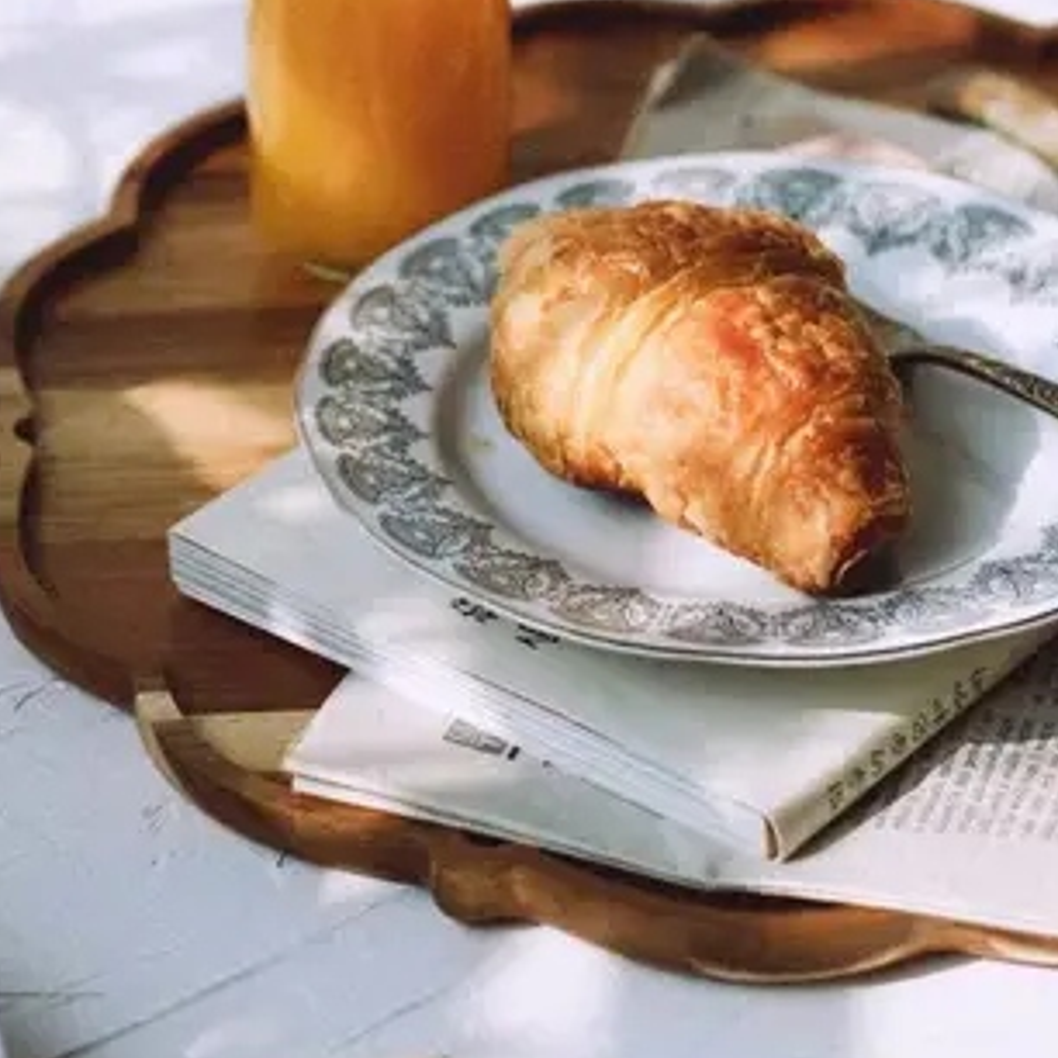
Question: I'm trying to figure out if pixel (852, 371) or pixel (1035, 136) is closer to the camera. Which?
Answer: pixel (852, 371)

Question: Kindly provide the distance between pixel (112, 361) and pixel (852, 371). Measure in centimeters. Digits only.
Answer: 21.1

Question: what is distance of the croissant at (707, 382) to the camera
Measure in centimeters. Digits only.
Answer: 109.8

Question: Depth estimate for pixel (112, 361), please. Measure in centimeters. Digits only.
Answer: 121.0

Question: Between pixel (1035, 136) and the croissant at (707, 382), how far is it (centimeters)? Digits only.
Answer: 21.5

